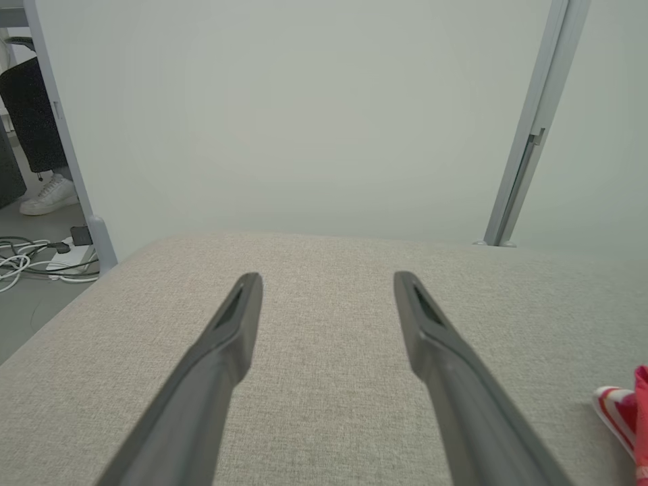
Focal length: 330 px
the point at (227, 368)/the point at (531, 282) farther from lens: the point at (531, 282)
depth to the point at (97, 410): 23.2 cm
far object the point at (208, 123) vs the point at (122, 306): the point at (208, 123)
